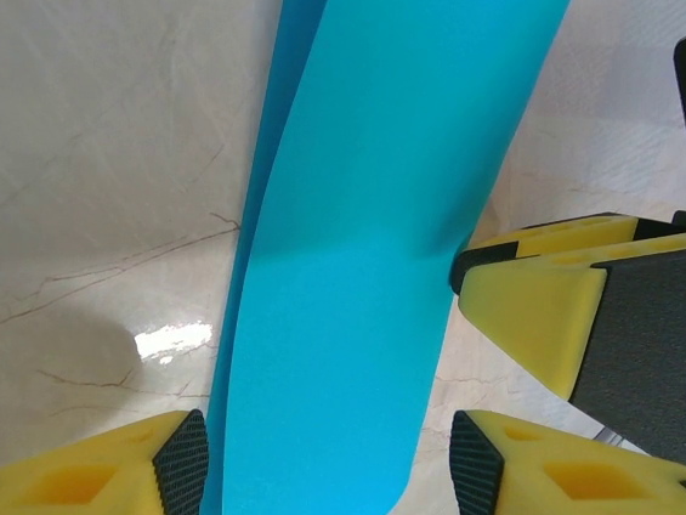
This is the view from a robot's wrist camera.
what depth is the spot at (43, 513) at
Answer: Depth: 5.7 centimetres.
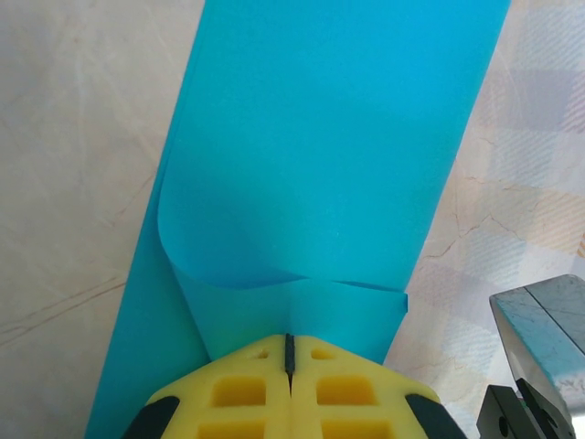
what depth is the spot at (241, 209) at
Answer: Depth: 7.3 centimetres.
